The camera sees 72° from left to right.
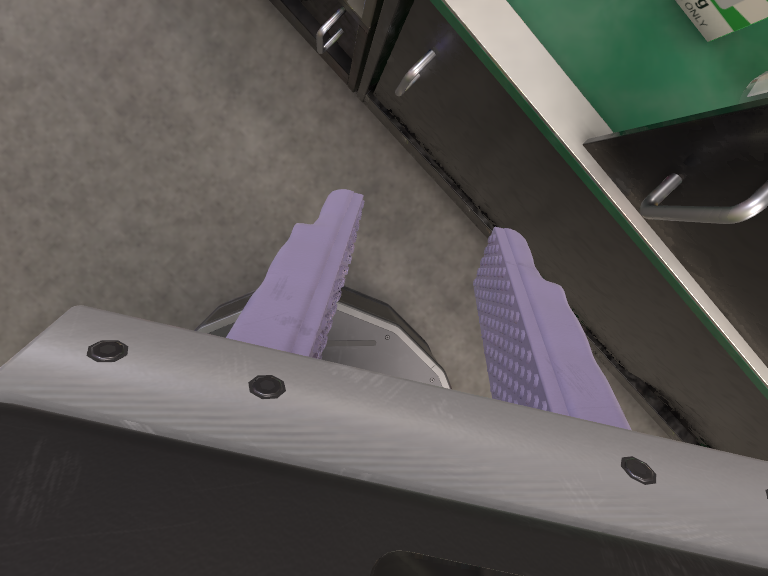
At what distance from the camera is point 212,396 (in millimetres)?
65

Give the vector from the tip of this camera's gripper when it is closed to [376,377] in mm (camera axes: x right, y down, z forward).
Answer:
(-14, 29, -109)

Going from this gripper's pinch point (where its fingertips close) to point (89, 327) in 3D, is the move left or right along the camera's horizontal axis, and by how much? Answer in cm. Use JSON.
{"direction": "left", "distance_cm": 5.2}

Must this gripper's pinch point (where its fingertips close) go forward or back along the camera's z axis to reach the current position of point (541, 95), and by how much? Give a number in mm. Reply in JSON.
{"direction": "forward", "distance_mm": 283}

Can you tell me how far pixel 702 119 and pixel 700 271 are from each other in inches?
8.10

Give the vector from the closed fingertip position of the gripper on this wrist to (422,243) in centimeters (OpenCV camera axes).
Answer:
(7.0, -7.9, 95.3)

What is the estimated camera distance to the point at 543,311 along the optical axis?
0.424 feet

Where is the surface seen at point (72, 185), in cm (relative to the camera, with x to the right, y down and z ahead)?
(-61.1, -20.1, 104.5)

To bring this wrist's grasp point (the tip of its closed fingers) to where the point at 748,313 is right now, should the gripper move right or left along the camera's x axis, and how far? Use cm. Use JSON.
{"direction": "right", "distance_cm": 31.1}

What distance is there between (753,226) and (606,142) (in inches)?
5.00

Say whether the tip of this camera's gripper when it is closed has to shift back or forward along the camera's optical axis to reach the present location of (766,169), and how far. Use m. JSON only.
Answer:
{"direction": "forward", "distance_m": 0.128}

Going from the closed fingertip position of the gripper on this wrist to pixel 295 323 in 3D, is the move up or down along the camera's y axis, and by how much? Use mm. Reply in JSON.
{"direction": "down", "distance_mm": 23}

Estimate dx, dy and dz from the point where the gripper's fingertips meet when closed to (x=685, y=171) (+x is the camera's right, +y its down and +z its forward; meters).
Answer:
(0.202, -0.067, 0.196)

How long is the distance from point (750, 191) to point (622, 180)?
0.438 feet

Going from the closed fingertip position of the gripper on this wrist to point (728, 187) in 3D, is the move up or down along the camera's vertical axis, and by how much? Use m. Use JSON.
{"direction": "up", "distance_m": 0.051}

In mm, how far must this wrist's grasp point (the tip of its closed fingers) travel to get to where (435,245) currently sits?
964

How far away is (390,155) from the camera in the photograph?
1100 millimetres

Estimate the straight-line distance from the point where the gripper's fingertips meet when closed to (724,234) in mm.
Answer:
330

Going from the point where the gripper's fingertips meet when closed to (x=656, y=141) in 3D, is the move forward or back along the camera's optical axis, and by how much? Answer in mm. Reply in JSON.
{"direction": "forward", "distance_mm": 195}

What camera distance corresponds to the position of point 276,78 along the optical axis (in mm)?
1053
